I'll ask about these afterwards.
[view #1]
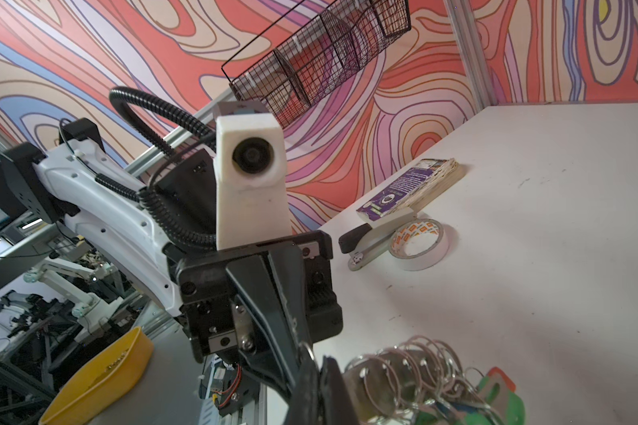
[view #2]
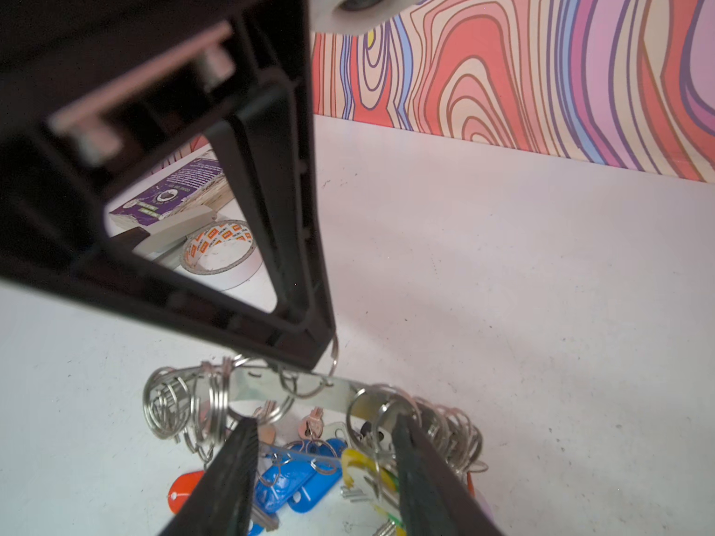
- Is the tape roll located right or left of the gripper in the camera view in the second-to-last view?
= right
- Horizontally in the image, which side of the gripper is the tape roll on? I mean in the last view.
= left
